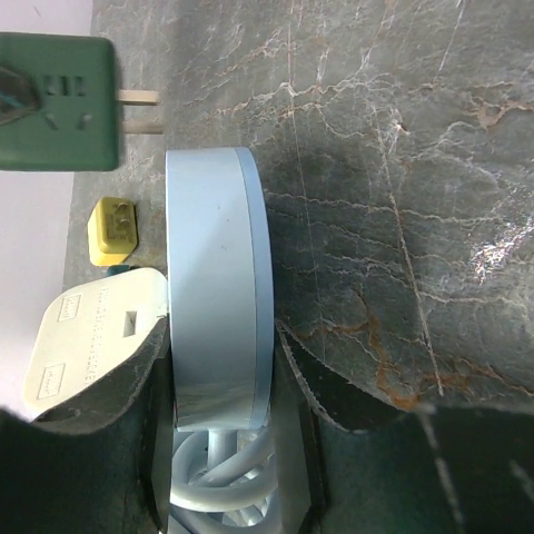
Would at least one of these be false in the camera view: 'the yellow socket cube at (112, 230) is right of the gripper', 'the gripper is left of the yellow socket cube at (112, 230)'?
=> yes
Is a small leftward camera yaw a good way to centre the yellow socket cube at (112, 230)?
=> yes
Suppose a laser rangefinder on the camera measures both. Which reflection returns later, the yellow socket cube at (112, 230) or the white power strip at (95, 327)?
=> the yellow socket cube
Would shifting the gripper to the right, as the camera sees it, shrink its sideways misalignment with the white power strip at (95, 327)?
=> no
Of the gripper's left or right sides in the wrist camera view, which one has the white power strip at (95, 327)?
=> left
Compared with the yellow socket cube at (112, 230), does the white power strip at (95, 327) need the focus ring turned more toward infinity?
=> no
